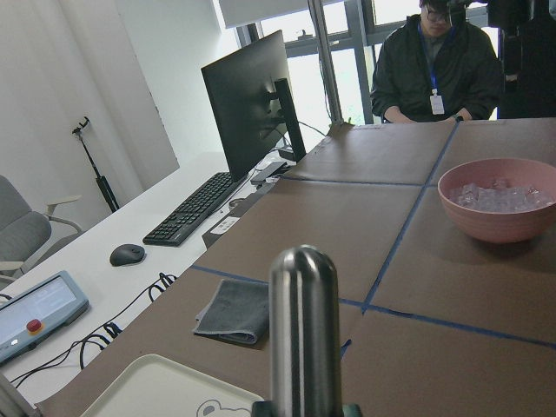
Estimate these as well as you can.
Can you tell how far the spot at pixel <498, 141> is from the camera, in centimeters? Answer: 102.9 cm
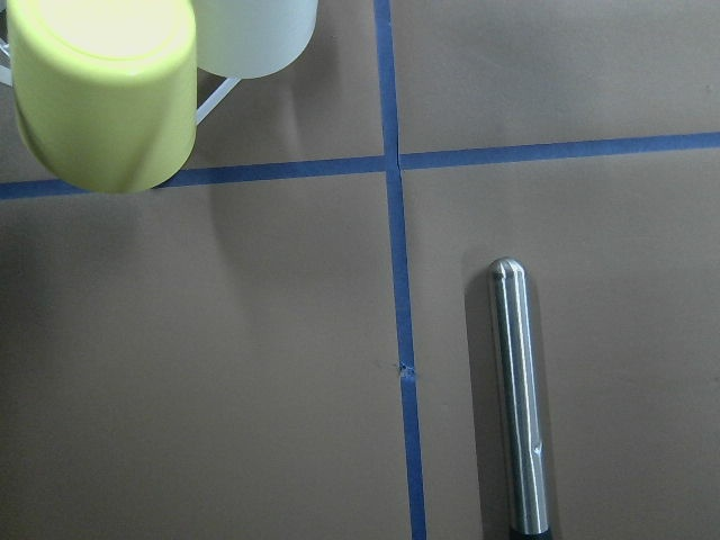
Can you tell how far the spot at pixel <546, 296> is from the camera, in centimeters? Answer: 33.6 cm
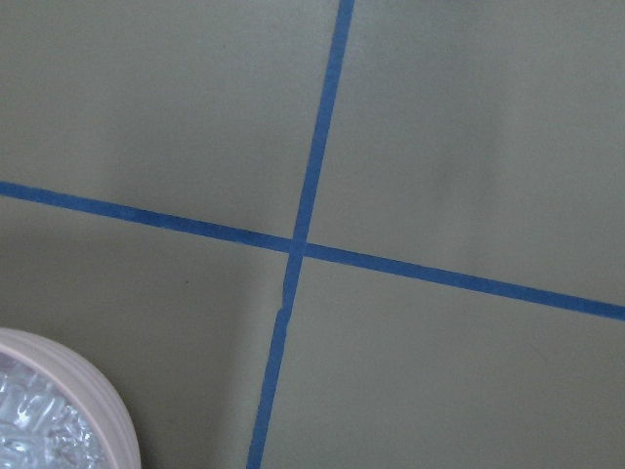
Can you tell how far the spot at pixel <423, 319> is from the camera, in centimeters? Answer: 32.0 cm
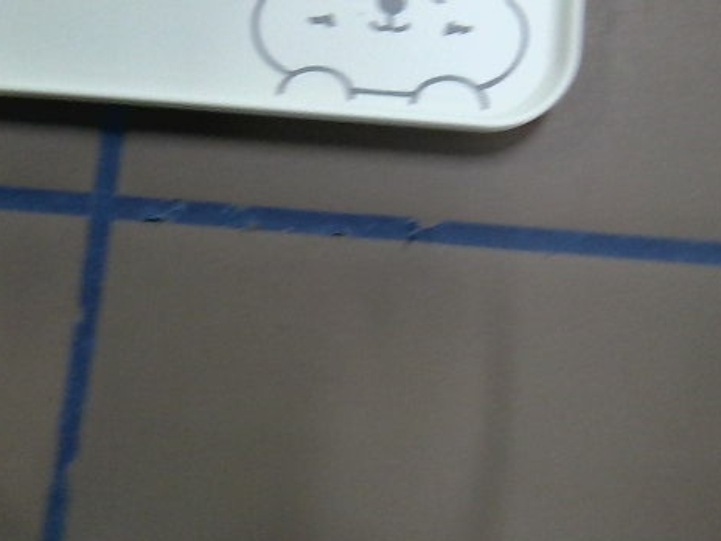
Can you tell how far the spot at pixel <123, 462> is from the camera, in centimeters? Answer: 27.7 cm
